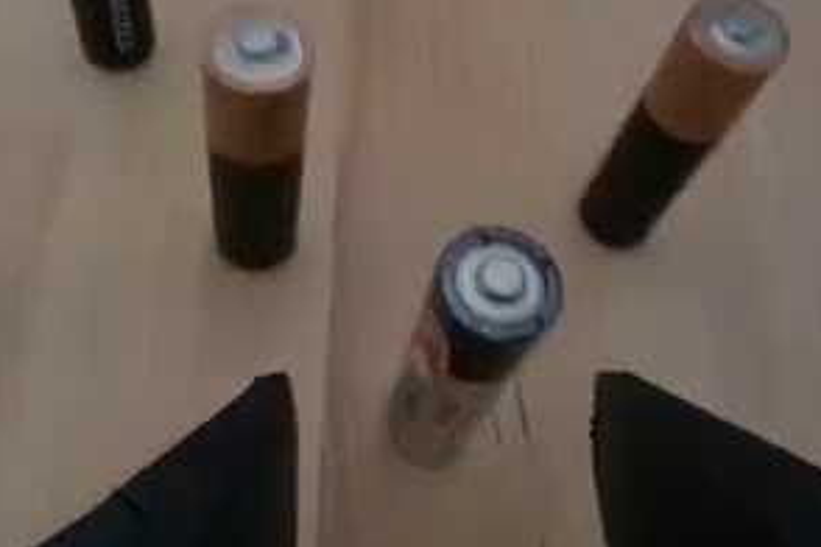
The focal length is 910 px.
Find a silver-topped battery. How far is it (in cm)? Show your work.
Position in the image: (464, 336)
Opposite edges: (413, 329), (521, 367)
Apparent size = sqrt((521 - 413)^2 + (367 - 329)^2) = 114 px
Actual size: about 1.3 cm
Distance = focal length * actual size / apparent size = 910 * 1.3 / 114 = 10.4 cm
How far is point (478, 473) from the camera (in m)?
0.140
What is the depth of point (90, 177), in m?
0.159
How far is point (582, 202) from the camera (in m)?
0.161
